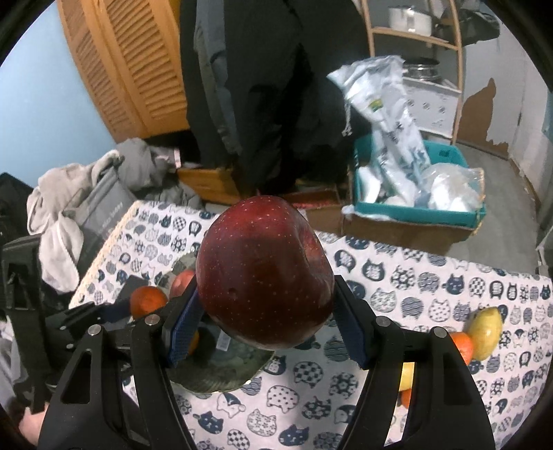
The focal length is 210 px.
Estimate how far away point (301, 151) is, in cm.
58.4
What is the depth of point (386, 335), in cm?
6.3
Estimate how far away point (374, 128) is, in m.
0.380
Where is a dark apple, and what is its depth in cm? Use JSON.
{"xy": [264, 276], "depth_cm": 7.2}
